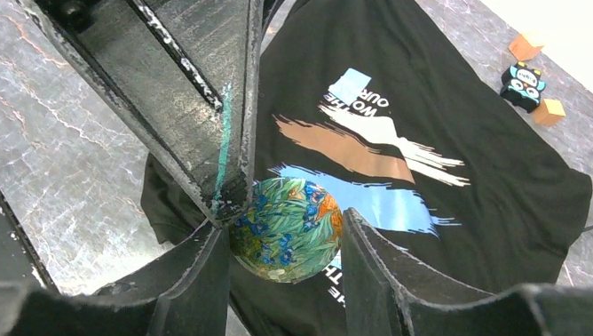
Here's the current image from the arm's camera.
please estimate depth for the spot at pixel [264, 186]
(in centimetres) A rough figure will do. In camera coordinates, the spot at pixel [264, 186] has a depth of 14 cm.
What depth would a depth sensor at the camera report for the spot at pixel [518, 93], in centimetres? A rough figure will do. The picture puts the spot at pixel [518, 93] at a depth of 51 cm.
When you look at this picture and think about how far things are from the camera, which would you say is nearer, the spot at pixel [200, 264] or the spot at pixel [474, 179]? Weighing the spot at pixel [200, 264] against the spot at pixel [474, 179] for camera distance, the nearer is the spot at pixel [200, 264].
